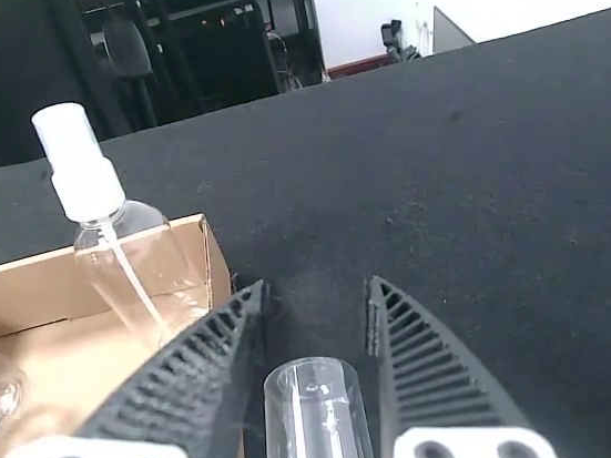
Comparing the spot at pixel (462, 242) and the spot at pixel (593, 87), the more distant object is the spot at pixel (593, 87).
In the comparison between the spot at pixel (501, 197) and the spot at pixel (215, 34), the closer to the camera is the spot at pixel (501, 197).
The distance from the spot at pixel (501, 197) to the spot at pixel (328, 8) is 45.1 inches.
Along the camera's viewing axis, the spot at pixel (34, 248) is 14.0 inches out.
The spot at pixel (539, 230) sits 10.6 inches from the camera.
